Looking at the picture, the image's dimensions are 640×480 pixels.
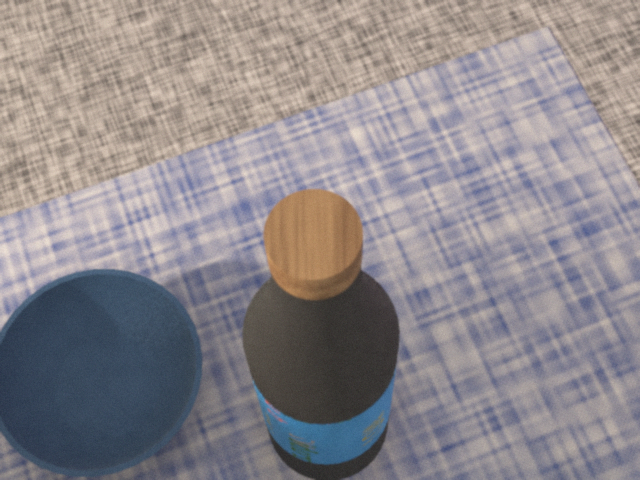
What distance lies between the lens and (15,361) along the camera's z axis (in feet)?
1.727

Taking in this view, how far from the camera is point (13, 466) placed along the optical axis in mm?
527

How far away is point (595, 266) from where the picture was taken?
56.1 cm

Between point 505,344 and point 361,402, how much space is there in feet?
0.544

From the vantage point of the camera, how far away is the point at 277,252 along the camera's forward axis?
12.52 inches

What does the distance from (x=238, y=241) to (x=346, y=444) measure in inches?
6.18

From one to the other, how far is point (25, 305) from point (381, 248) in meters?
0.185

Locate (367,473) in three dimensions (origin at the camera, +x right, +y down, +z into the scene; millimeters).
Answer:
(23, 114, 521)

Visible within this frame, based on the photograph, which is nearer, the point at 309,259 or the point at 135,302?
the point at 309,259

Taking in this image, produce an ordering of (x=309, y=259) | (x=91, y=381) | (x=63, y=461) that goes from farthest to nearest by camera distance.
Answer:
(x=91, y=381) → (x=63, y=461) → (x=309, y=259)

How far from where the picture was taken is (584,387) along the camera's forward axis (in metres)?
0.535

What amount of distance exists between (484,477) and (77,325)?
0.218 metres

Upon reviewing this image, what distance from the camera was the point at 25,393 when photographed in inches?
20.74

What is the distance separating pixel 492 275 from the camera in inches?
22.07

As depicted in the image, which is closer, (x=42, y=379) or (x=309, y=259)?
(x=309, y=259)

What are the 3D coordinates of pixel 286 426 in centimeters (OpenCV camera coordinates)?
(-1.4, 7.6, 43.4)

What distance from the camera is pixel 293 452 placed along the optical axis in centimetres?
47.8
